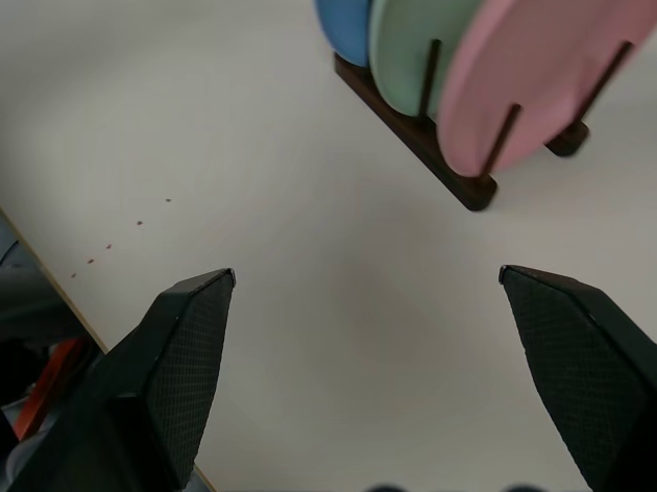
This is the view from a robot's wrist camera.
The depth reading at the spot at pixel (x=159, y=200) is 33.5cm.
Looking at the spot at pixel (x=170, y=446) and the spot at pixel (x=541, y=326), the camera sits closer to the spot at pixel (x=170, y=446).
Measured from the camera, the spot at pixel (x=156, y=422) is 6.2cm away.
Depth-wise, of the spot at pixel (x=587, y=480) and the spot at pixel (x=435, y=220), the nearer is the spot at pixel (x=587, y=480).
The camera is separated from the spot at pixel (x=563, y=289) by 8.1cm.
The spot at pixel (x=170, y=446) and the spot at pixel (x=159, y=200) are 30.0cm apart.
